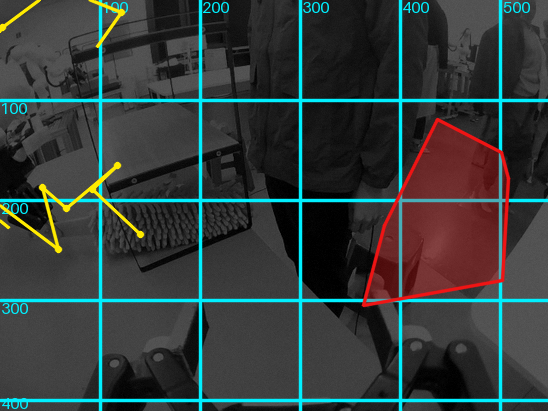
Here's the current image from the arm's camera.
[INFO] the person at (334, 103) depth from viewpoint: 55.7 cm
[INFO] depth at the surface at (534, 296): 35.6 cm
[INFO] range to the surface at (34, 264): 48.1 cm
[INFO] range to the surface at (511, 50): 124.3 cm
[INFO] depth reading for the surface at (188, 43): 461.6 cm
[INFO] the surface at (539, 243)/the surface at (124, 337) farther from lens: the surface at (539, 243)
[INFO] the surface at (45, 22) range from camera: 346.8 cm
